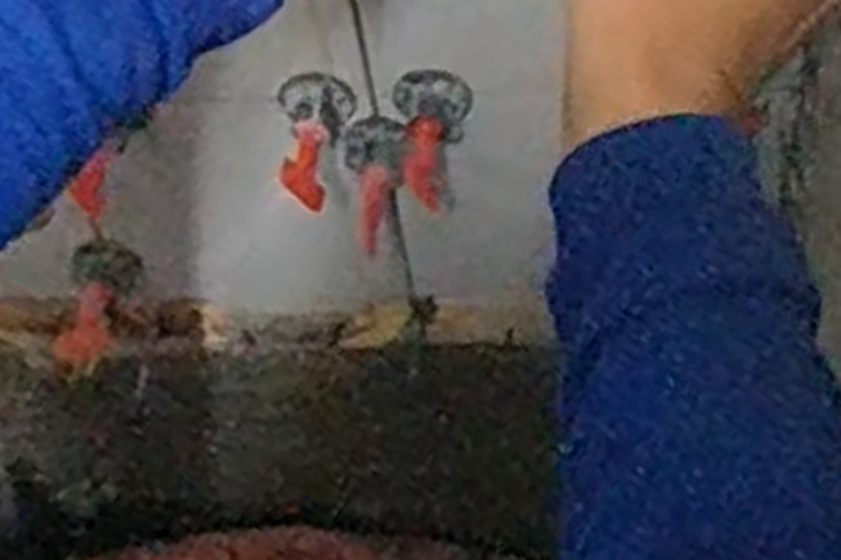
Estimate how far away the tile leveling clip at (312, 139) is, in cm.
58.4
